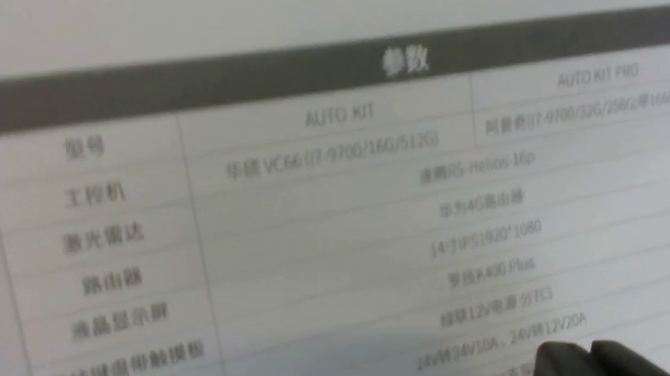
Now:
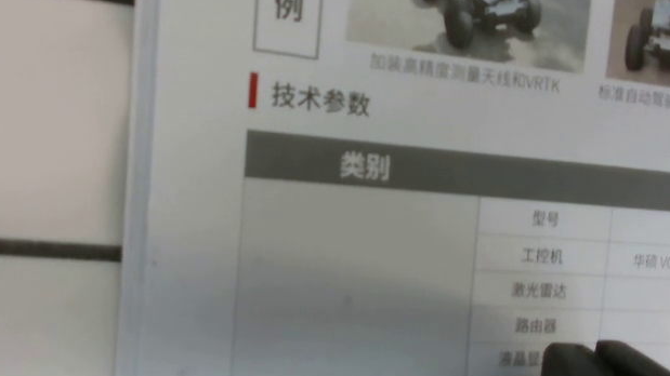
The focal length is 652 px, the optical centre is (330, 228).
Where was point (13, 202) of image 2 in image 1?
out of view
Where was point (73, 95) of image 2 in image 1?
out of view
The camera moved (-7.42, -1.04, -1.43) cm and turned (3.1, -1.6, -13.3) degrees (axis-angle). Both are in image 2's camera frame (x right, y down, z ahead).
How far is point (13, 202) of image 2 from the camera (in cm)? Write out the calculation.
Match in image 1: out of view, so can't triangulate
Depth by eye ≈ 10.3 cm
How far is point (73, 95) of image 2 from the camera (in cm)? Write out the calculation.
Match in image 1: out of view, so can't triangulate
Depth by eye ≈ 10.6 cm
